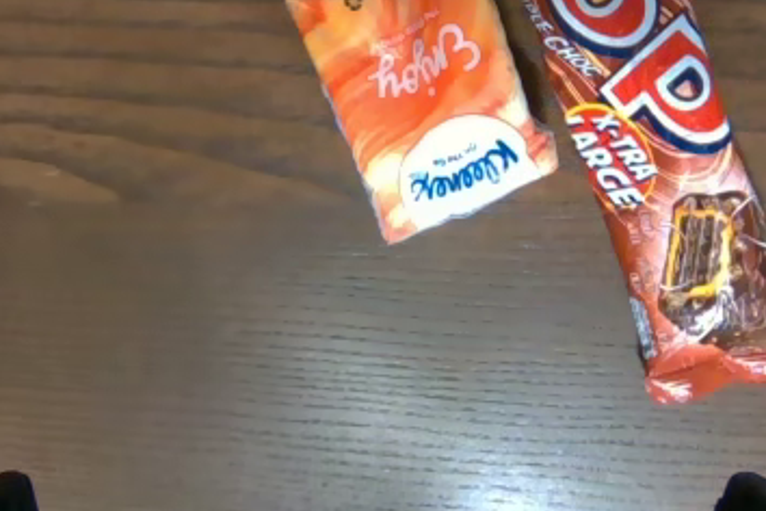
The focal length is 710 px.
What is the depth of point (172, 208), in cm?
23.1
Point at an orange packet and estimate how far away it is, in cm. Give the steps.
Pixel: (394, 16)
Opposite edges: (337, 113), (505, 43)
Apparent size = √((505 - 337)² + (113 - 43)²) = 182 px
True size ≈ 4.8 cm
Depth = focal length × true size / apparent size = 710 × 4.8 / 182 = 18.7 cm
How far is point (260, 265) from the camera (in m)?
0.230
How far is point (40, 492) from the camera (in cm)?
25.9
